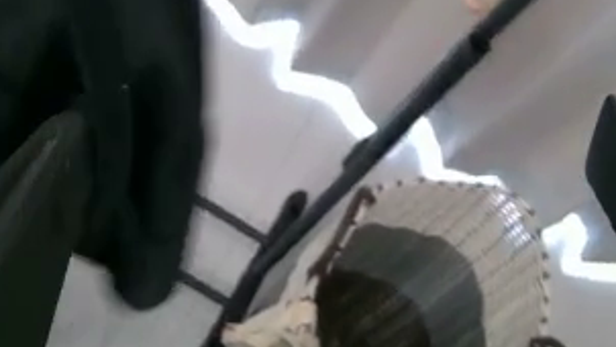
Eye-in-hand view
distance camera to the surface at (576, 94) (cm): 115.4
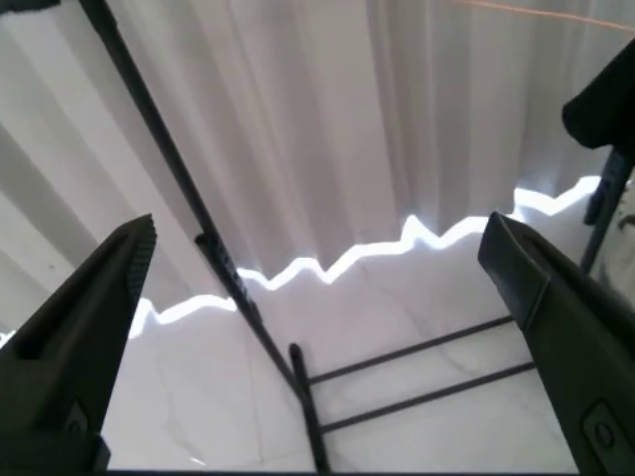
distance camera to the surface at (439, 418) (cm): 108.9
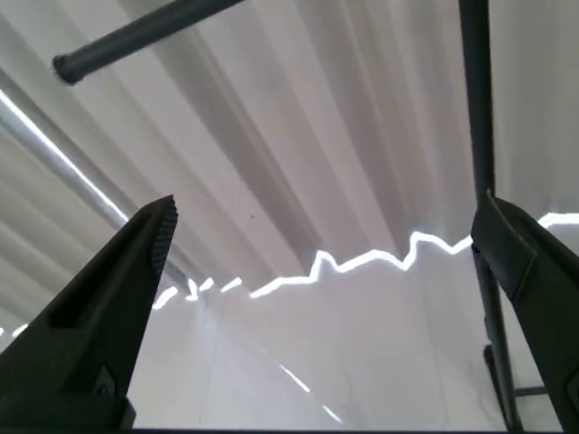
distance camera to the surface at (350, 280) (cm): 133.3
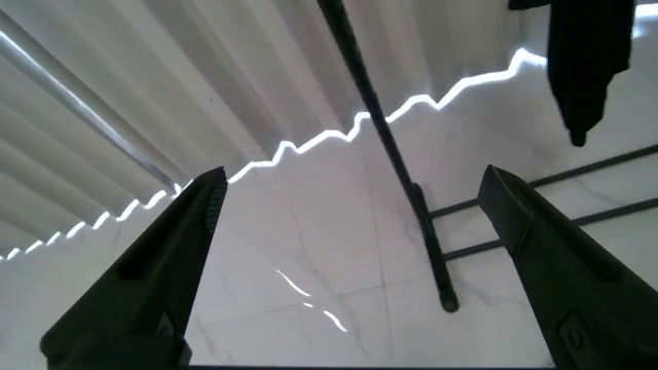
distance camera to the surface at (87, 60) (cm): 104.5
